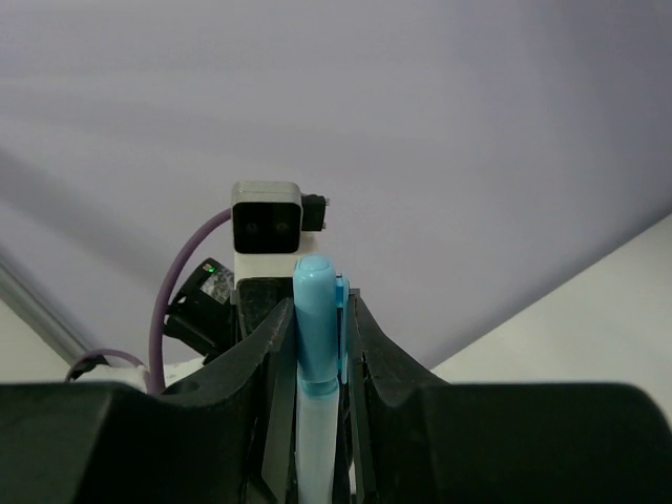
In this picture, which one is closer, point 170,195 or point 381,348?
point 381,348

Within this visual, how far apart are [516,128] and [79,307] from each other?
74.6cm

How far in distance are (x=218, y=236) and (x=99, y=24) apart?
318 millimetres

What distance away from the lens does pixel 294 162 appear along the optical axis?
61.9 centimetres

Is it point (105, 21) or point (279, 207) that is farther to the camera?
point (105, 21)

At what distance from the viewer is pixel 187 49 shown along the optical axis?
559 millimetres

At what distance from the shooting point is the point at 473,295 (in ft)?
2.280

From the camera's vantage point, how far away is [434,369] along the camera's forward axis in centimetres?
70.9

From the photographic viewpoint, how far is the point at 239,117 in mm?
594

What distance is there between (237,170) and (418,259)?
0.315 meters

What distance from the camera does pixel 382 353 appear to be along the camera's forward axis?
0.308ft

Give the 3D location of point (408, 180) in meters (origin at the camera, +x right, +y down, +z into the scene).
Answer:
(0.108, -0.115, 0.635)

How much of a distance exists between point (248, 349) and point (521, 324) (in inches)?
25.72

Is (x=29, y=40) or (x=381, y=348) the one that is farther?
(x=29, y=40)

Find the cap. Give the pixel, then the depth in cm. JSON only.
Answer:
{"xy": [315, 305], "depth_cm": 12.5}

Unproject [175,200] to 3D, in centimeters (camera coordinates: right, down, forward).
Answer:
(-24.6, -8.3, 62.7)

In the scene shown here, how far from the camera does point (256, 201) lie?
0.817ft

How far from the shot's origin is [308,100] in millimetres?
593
